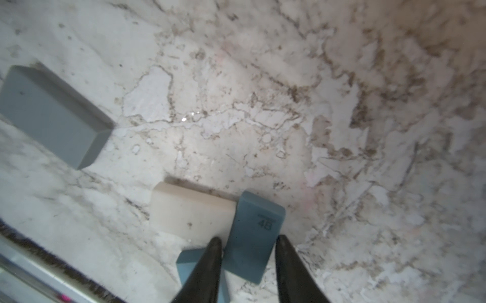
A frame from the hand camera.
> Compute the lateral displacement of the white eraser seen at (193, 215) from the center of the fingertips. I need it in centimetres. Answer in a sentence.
To be in line with the white eraser seen at (193, 215), the fingertips should slide 2.8 centimeters to the left.
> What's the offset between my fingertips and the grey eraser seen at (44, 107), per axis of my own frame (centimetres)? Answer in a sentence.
I can touch the grey eraser seen at (44, 107) with my fingertips by moving 9.4 centimeters to the left, 6.9 centimeters up and 1.6 centimeters forward.
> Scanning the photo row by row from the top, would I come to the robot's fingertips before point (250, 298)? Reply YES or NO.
YES.
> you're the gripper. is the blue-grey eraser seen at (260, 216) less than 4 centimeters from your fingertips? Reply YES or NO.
YES
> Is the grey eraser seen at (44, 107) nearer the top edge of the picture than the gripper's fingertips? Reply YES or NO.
YES.
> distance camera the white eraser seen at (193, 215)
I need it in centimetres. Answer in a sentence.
The depth of the white eraser seen at (193, 215) is 9.1 centimeters.
